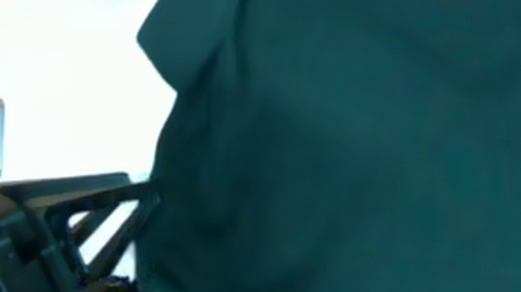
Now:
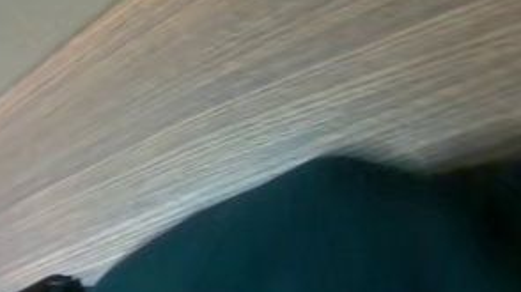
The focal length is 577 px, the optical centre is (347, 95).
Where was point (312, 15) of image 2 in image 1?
out of view
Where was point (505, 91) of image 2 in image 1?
out of view
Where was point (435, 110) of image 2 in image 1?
out of view
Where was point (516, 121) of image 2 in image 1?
out of view
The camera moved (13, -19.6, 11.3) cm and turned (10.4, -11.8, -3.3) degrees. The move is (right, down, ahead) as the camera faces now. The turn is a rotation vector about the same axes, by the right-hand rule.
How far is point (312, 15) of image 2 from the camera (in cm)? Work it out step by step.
In image 1: out of view, so can't triangulate
Estimated depth: about 25.3 cm
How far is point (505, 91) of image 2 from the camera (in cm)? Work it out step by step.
In image 1: out of view, so can't triangulate
Estimated depth: about 19.3 cm
